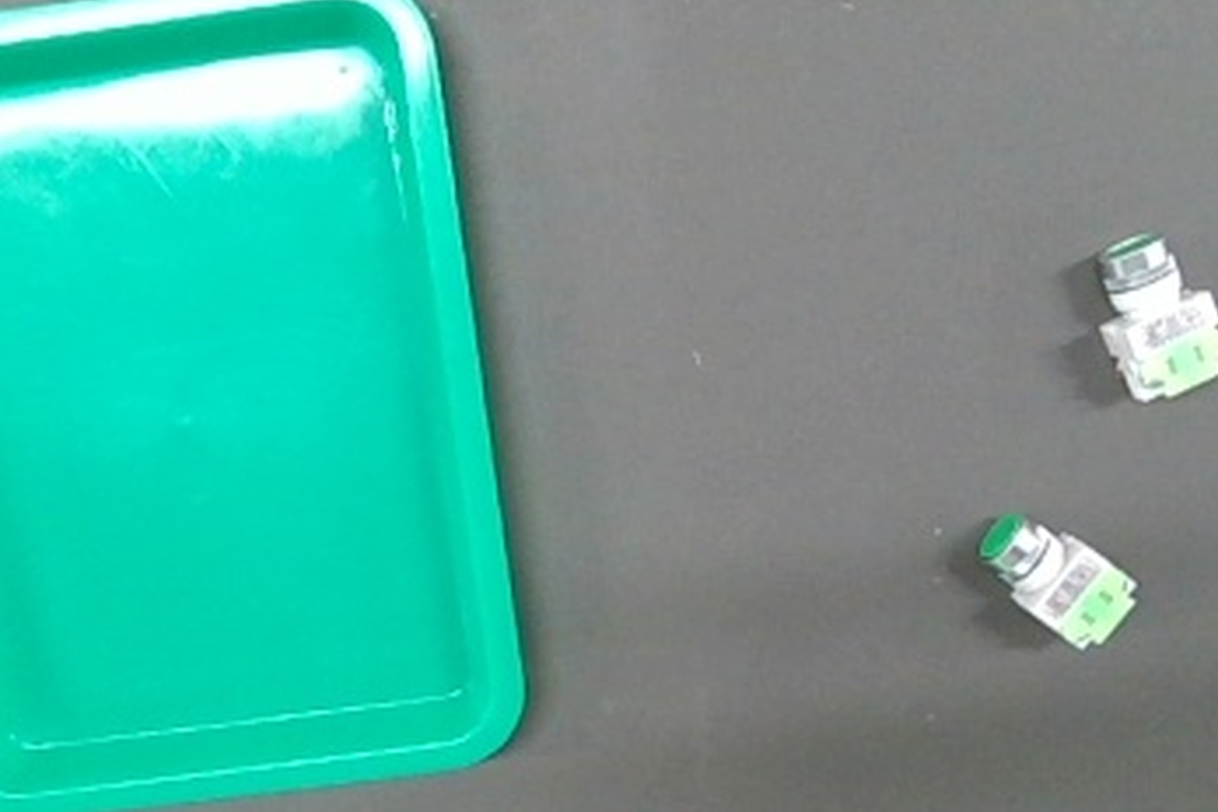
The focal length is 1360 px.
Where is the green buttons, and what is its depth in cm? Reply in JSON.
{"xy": [1055, 572], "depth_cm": 58.0}
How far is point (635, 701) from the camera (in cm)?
61.9
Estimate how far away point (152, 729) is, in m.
0.621
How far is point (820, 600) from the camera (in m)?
0.608
